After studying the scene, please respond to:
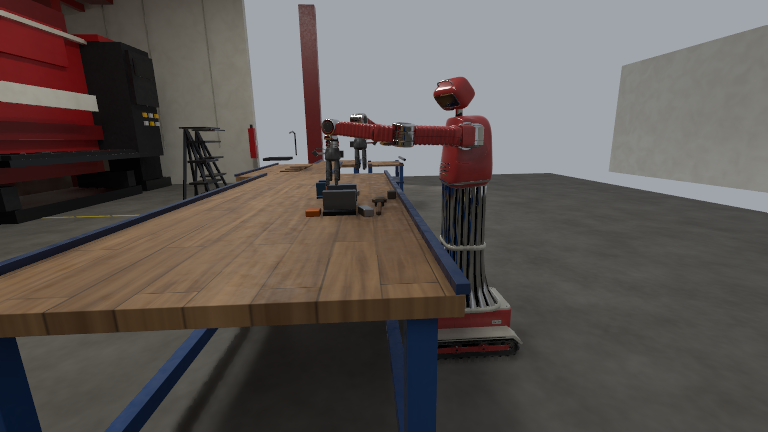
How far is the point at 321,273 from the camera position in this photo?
2.702 feet

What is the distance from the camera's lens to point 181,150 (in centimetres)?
961.2

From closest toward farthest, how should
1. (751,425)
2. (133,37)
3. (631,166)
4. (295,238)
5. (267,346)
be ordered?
(295,238) → (751,425) → (267,346) → (133,37) → (631,166)

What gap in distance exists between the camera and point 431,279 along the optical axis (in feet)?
2.550

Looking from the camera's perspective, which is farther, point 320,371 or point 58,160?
point 58,160

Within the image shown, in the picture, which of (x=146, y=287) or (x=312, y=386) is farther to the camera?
(x=312, y=386)

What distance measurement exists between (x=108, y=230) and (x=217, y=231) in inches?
14.58

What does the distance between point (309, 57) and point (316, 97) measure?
99.8 centimetres

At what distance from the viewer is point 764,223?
14.673 ft

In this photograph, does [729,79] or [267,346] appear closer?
[267,346]

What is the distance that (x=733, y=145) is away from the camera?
7334 millimetres

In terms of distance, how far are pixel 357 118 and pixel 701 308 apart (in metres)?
2.623

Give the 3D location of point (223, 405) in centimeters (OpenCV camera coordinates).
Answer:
(-72.5, 85.6, 154.8)

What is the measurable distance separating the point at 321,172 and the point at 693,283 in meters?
3.432

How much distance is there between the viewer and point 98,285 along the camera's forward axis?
0.776 m

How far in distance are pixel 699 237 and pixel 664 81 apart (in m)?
7.315

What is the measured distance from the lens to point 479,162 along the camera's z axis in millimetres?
1682

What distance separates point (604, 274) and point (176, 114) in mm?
10490

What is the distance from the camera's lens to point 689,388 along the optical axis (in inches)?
63.07

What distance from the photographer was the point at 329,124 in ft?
4.863

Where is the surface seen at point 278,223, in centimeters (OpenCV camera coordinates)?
(-40.9, 2.9, 132.8)

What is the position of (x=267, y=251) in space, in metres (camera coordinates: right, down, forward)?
(-0.338, 0.103, 0.994)

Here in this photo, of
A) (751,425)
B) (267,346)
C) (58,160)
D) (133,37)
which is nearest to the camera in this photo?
(751,425)
